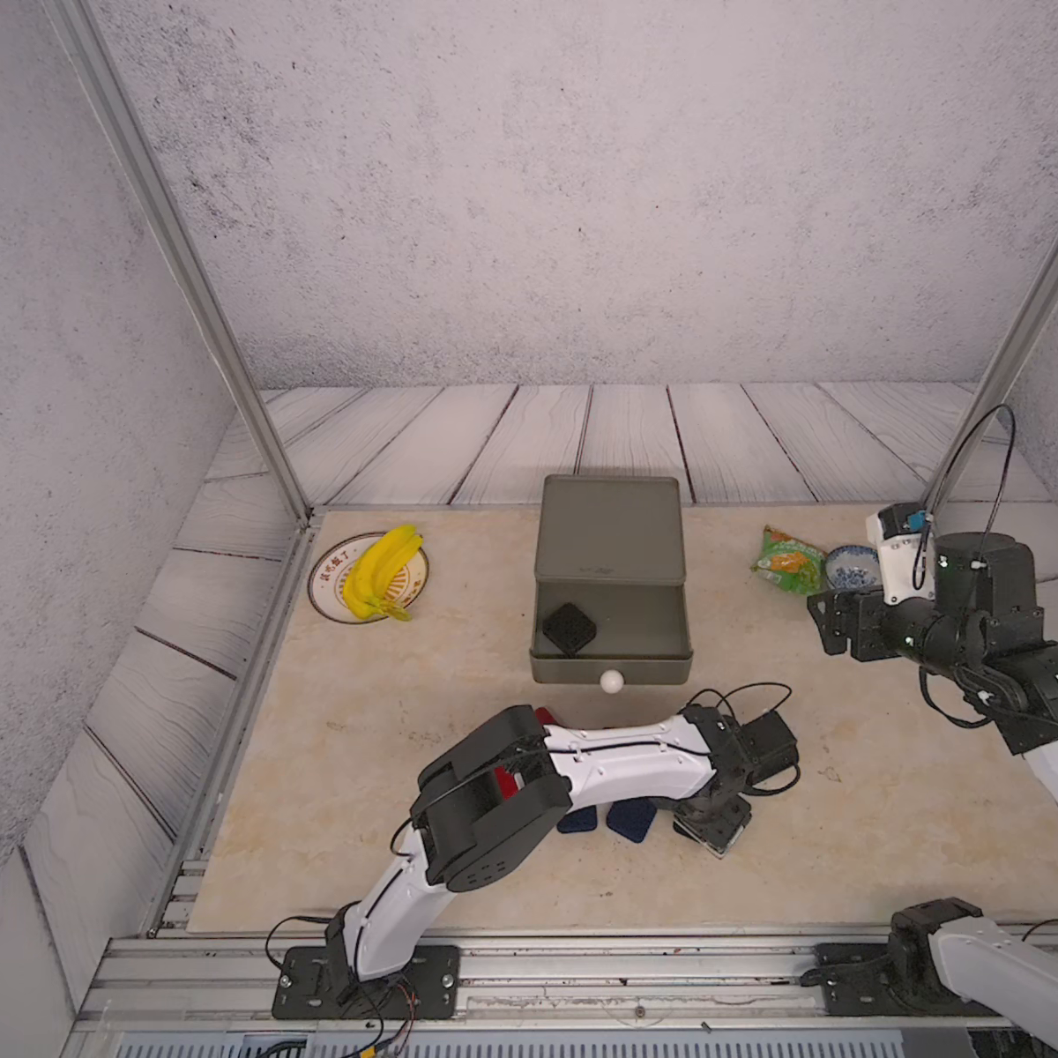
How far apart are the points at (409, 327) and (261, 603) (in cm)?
53.9
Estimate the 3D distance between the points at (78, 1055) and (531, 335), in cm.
103.3
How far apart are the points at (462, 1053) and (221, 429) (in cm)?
89.4
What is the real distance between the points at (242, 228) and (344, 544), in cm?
49.9
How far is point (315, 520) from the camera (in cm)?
126.0
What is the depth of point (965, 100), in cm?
78.7
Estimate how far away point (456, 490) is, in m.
1.246
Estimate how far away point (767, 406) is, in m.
1.114
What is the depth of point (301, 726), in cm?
96.4
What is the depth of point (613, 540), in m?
0.899
